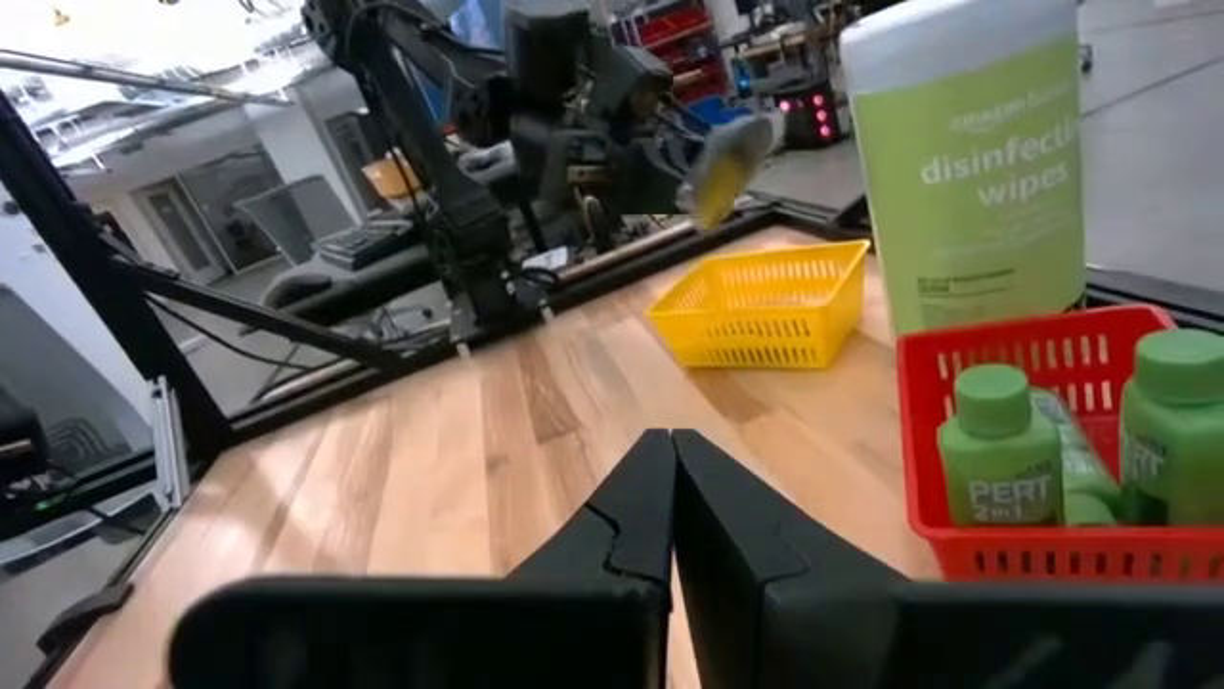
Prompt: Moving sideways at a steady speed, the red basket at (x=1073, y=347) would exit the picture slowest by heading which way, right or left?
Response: left

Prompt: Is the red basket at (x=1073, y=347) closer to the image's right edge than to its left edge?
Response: yes

